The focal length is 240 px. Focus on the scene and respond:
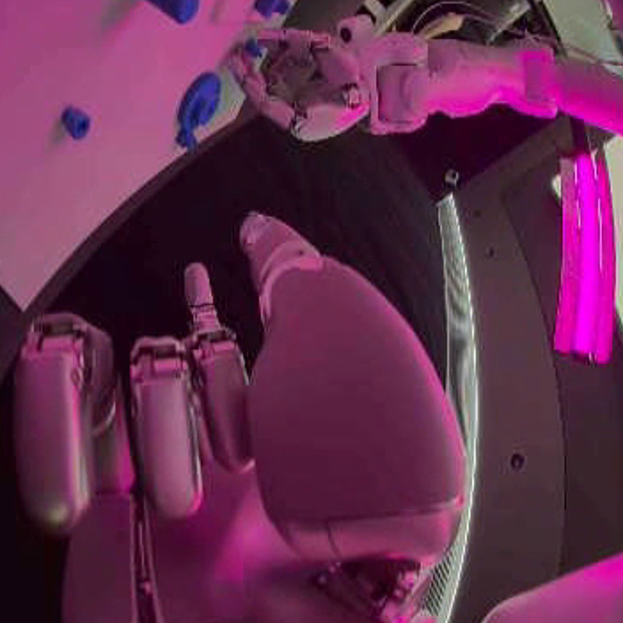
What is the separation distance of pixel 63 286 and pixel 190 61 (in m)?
0.243

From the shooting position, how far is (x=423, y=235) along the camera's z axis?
1840mm

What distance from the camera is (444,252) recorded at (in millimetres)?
2162

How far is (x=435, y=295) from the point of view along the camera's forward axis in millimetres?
1829

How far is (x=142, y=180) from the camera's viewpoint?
0.215 metres

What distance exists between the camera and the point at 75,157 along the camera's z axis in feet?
0.328

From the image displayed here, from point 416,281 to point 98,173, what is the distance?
5.473 ft

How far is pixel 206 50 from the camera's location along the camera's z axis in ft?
0.528

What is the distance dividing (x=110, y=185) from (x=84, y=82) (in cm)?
11.0

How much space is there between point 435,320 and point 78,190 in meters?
2.000

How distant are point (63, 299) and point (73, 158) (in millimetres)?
167

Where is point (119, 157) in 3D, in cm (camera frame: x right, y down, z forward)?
(-16.5, -11.4, 15.1)

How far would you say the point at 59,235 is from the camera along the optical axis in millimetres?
124

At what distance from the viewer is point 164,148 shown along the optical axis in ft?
0.706

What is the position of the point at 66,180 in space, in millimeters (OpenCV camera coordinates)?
(-172, -79, 103)

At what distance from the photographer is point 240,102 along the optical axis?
0.326 m

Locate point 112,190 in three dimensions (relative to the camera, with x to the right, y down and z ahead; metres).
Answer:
(-0.191, -0.098, 0.170)
